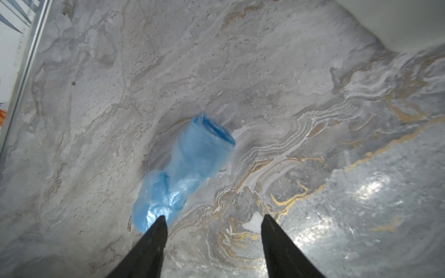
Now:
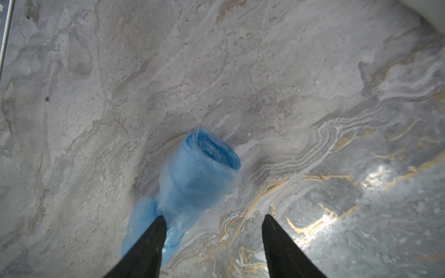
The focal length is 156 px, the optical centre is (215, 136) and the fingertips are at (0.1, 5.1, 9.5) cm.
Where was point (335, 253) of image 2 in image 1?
[308, 224]
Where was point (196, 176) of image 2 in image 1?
[203, 147]
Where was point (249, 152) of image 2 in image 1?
[242, 136]
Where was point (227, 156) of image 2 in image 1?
[224, 137]
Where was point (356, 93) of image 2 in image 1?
[327, 92]
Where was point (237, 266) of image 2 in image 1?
[227, 235]
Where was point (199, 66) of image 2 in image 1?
[205, 63]
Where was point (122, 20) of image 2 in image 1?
[144, 21]
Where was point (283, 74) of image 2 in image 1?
[272, 73]
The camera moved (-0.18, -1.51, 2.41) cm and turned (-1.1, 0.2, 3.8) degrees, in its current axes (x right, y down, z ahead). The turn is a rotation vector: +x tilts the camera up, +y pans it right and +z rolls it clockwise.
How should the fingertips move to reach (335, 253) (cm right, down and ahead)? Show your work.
Same point in image 1: (308, 224)
Lens distortion: small
With the camera's turn undone = (308, 224) rotated by (1.1, -0.2, -3.8) degrees = (312, 214)
Parallax in y = 214 - 253 = -39 px
Pixels from centre = 214 - 136 = 78 px
Depth = (focal length * move down - pixels from centre * move ahead) / parallax = (156 * (-1.51) - 78 * 2.41) / (-39) = (-235.56 - 187.98) / (-39) = -423.54 / (-39) = 10.9 cm
Right of the camera ~ 8.4 cm
Down from the camera ~ 7.7 cm
Offset = (right, down, depth) - fingertips = (8.4, 7.7, 10.9) - (0.1, 5.1, 9.5) = (8.3, 2.6, 1.4) cm
Between the fingers? no
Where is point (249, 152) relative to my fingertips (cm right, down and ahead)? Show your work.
Same point in image 1: (242, 136)
Lens distortion: small
With the camera's turn undone = (242, 136) rotated by (1.1, -0.2, -3.8) degrees = (241, 131)
Parallax in y = 131 - 152 = -21 px
Pixels from centre = 131 - 136 = -5 px
Depth = (focal length * move down - pixels from centre * move ahead) / parallax = (156 * (-1.51) - (-5) * 2.41) / (-21) = (-235.56 - (-12.05)) / (-21) = -223.51 / (-21) = 10.6 cm
Right of the camera = (x - centre x) * depth / focal length = (249 - 215) * 10.6 / 156 = 2.3 cm
Down from the camera = (y - centre y) * depth / focal length = (152 - 136) * 10.6 / 156 = 1.1 cm
Offset = (right, down, depth) - fingertips = (2.3, 1.1, 10.6) - (0.1, 5.1, 9.5) = (2.2, -4.0, 1.1) cm
Between the fingers? no
